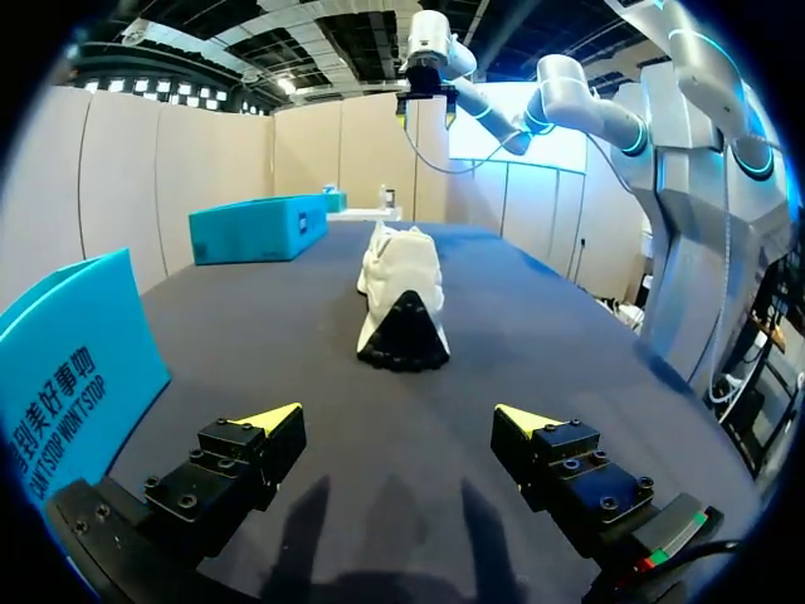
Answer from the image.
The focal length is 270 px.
Operator: With the shoe at pixel (400, 339) as the goal, is the required motion of the shoebox at pixel (269, 229) to the left or to the right in the image?
Robot: Right.
Operator: With the gripper camera view in mind, would the shoe at pixel (400, 339) be wider than 5 inches? (Y/N)
Robot: N.
Operator: Which way in the image, up or down, should the robot move the shoe at pixel (400, 339) to put it at the shoebox at pixel (269, 229)?
Robot: Up.
Operator: Destination is the shoe at pixel (400, 339). Moving the shoebox at pixel (269, 229) there: closer to the camera or farther from the camera?
Robot: Closer.
